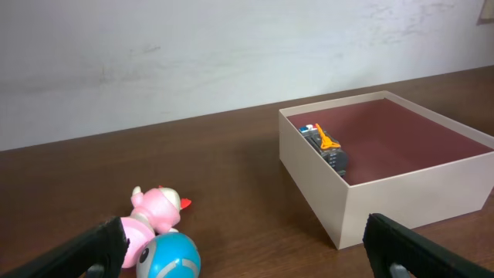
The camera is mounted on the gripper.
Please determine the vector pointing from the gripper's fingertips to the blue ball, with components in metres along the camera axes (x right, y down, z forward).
[-0.069, 0.072, 0.125]
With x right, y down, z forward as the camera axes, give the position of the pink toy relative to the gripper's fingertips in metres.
[-0.107, 0.046, 0.208]
